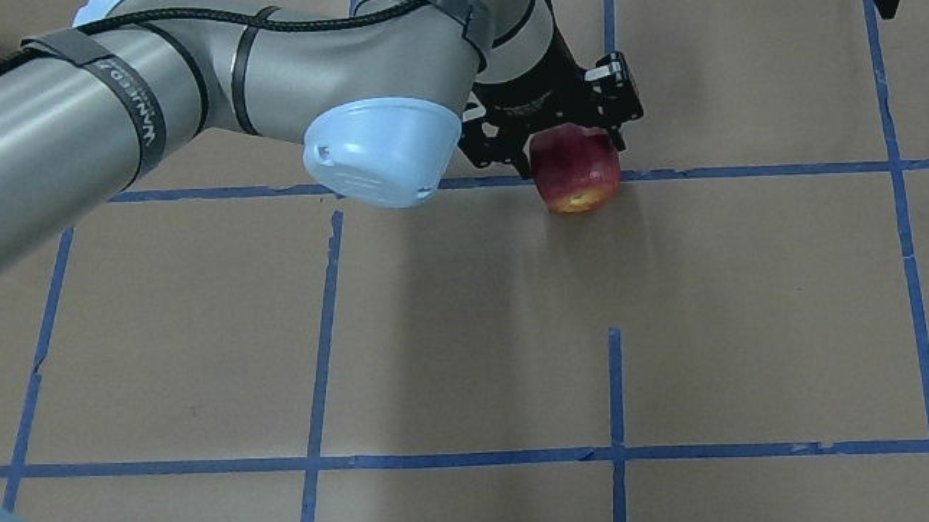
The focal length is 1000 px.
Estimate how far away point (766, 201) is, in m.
0.867
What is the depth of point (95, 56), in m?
0.481
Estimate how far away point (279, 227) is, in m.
0.884
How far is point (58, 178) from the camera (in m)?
0.438
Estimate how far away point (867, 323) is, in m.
0.819
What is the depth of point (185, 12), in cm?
53.8
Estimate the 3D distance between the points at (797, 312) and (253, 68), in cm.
48.2
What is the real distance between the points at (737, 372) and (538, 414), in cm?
16.3
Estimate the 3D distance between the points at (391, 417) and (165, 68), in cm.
38.4
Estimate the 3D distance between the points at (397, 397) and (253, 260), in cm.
18.4
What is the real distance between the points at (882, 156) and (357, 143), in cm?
51.8
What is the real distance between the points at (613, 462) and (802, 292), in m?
0.210
